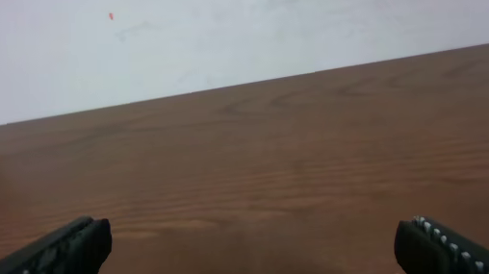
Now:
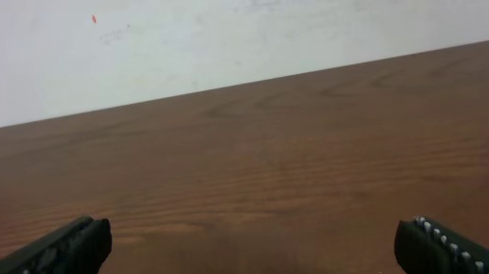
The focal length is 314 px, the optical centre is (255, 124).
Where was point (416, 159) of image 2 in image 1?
[434, 160]
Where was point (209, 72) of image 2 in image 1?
[223, 70]
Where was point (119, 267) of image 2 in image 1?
[135, 262]
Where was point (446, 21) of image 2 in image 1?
[464, 21]
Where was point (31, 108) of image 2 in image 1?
[48, 103]
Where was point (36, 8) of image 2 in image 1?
[54, 5]
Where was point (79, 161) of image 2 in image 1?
[94, 157]
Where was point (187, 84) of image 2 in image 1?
[201, 81]
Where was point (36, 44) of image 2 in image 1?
[54, 41]
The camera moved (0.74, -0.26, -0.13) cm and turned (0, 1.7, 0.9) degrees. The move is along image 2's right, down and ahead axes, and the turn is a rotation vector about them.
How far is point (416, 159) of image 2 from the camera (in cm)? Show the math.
Same point in image 1: (434, 160)
Lens distortion: small
With the camera's turn undone = (434, 160) rotated by (0, -1.7, -0.9) degrees = (422, 157)
Disparity in x = 422 - 416 = 6 px, too small to triangulate
Estimated depth ~ 36.5 cm
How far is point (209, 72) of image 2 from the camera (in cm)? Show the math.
Same point in image 1: (223, 70)
Lens distortion: small
With the camera's turn undone = (223, 70) rotated by (0, -1.7, -0.9) degrees = (213, 70)
Disparity in x = 213 - 209 = 4 px, too small to triangulate
Estimated depth ~ 60.5 cm
